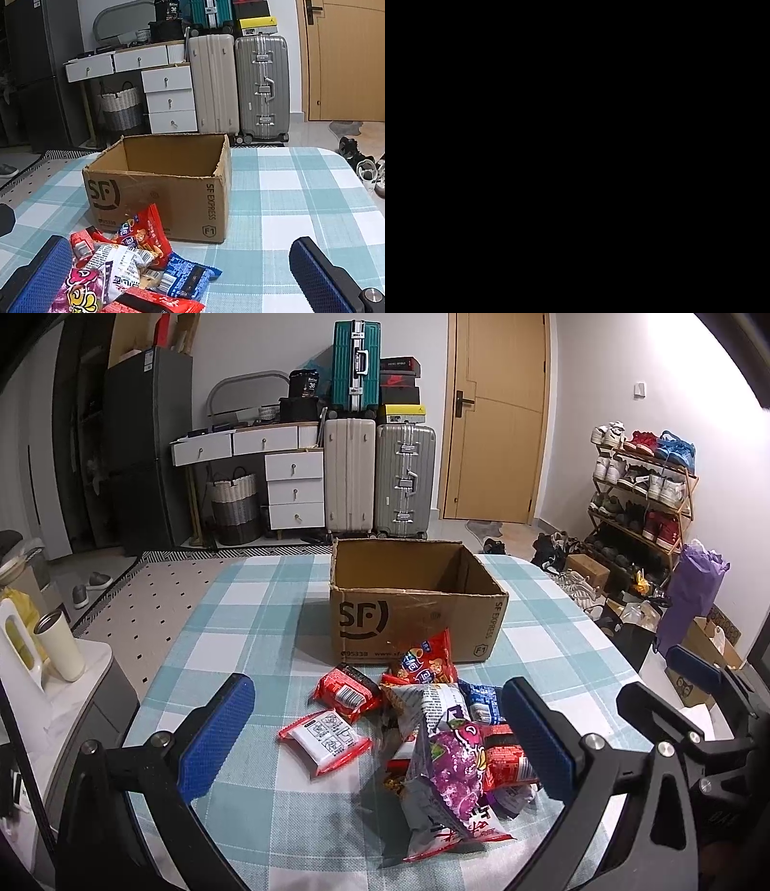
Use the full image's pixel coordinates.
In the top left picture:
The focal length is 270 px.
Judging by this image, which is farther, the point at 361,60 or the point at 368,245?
the point at 361,60

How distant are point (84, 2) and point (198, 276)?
2.852 meters

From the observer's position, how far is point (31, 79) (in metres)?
2.155

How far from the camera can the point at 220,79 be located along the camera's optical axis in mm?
1921

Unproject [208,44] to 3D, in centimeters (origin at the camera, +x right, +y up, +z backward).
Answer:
(12.4, 82.0, -182.7)

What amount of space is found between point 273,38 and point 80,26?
1.897 meters

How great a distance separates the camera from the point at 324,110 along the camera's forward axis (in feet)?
7.811

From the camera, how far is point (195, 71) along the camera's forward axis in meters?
1.935

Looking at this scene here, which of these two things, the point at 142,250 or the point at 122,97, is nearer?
the point at 142,250

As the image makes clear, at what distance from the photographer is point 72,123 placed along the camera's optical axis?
2.333 m

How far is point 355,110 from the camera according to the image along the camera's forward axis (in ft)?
7.570

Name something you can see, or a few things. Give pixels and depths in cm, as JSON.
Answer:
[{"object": "purple packet", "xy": [74, 303], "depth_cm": 20.8}, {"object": "open cardboard box", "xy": [160, 195], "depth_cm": 37.4}]

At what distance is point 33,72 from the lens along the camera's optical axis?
6.956 feet

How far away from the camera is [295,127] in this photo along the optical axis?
2.318m

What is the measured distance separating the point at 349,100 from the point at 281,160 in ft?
7.312

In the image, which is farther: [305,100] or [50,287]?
[305,100]

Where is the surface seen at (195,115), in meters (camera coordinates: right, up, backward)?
(0.024, 0.323, -2.096)

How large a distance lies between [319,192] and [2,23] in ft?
10.181
